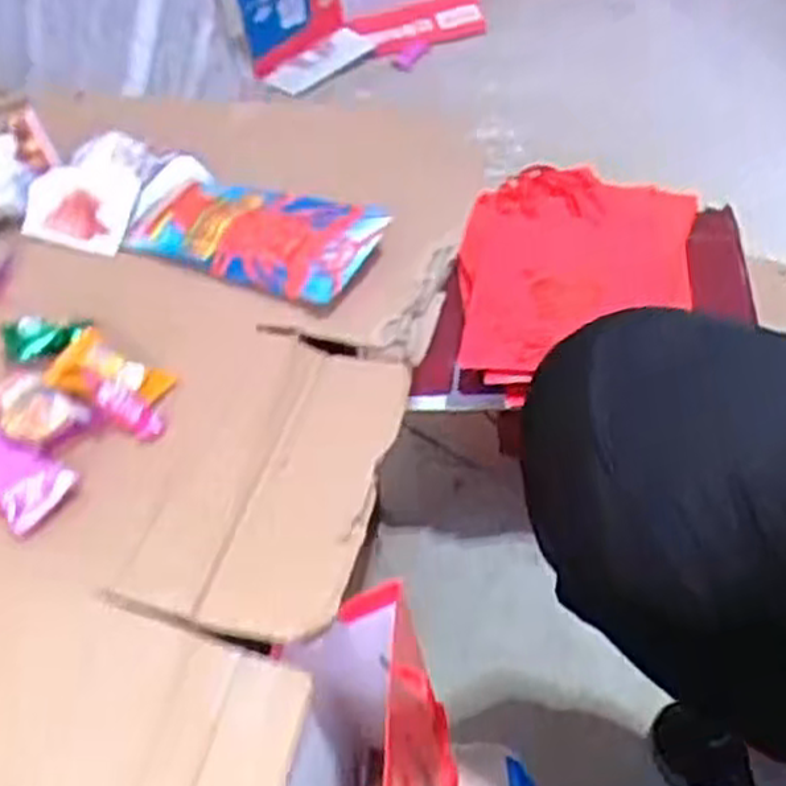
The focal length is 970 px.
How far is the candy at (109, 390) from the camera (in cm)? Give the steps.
Edge pixels: (49, 364), (165, 432)
True size ~ 8.2 cm
Size in the image = sqrt((165 - 49)**2 + (432 - 364)**2) = 134 px
Distance from the camera = focal length * true size / size in the image = 970 * 8.2 / 134 = 59.4 cm
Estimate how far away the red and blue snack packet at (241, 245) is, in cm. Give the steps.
Edge pixels: (134, 226), (366, 267)
True size ~ 16.8 cm
Size in the image = sqrt((366 - 134)**2 + (267 - 226)**2) = 236 px
Distance from the camera = focal length * true size / size in the image = 970 * 16.8 / 236 = 69.1 cm
